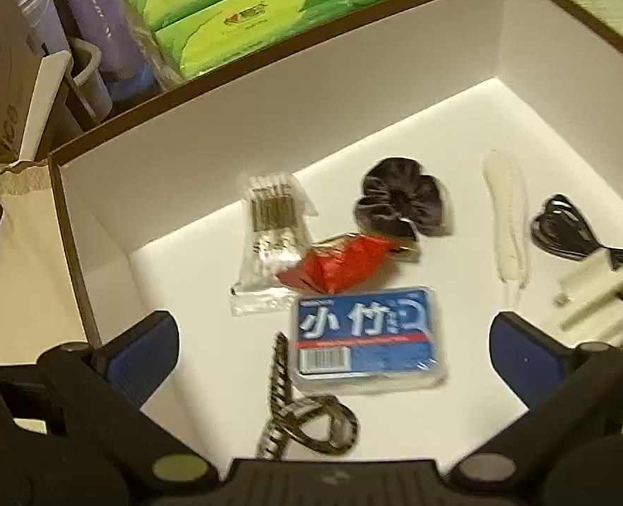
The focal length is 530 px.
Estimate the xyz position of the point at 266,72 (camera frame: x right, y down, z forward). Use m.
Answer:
(-0.029, -0.111, 0.310)

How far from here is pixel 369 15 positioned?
1.018 feet

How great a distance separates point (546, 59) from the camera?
0.347 metres

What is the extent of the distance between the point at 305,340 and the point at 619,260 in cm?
20.1

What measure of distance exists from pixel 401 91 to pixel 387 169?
0.257 ft

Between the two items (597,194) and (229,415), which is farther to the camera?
(597,194)

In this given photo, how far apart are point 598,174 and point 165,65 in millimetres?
337

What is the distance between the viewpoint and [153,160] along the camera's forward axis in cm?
32.1

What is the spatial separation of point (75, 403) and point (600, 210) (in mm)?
364

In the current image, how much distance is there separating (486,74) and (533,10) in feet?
0.281

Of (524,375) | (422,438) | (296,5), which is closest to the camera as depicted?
(524,375)

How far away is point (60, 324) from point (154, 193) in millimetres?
449

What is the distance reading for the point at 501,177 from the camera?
1.158 feet

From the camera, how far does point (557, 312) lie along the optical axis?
31.0cm

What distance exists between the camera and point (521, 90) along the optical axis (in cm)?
39.6

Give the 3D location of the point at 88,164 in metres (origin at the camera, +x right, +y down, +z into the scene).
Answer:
(-0.136, -0.051, 0.297)

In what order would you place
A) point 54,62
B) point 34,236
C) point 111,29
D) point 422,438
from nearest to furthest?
point 422,438 → point 34,236 → point 54,62 → point 111,29

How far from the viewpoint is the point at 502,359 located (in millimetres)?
130

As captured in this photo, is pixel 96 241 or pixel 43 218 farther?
pixel 43 218

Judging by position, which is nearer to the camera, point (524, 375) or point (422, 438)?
point (524, 375)

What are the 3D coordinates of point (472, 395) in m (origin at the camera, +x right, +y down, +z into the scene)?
(0.094, 0.087, 0.295)

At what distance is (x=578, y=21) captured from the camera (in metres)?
0.294

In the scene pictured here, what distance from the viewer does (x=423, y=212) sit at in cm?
33.3
